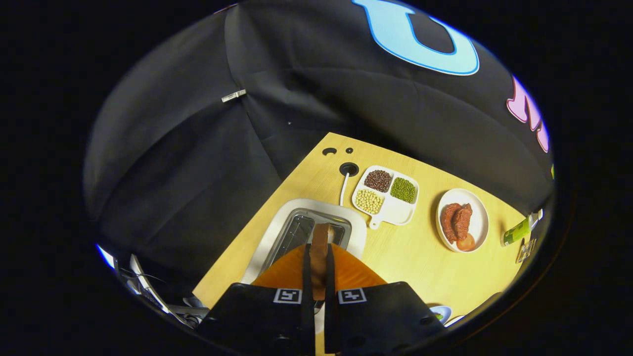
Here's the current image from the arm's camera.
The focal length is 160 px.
Prompt: hey which is further back, the point at <345, 150> or the white divided tray at <395, 211>
Response: point at <345, 150>

Prompt: I'm trying to figure out if the pale wooden counter at <410, 257> or the point at <375, 190> is closer to the camera. Which?
Response: pale wooden counter at <410, 257>

Prompt: I want to know how far the point at <352, 216> is from the camera. Measure in centimetres. Leave out the unit.
Response: 18.6

Prompt: Does the camera see the point at <440, 212> from a shorter distance than the point at <396, 171>?
Response: yes

Prompt: Looking at this photo, what's the depth of the point at <343, 103> in centimetres? Leave out the unit.
Response: 46.9

Prompt: Give me the range from the camera to the point at <295, 224>. Measure in centimetres. Leave out the unit.
Response: 19.5

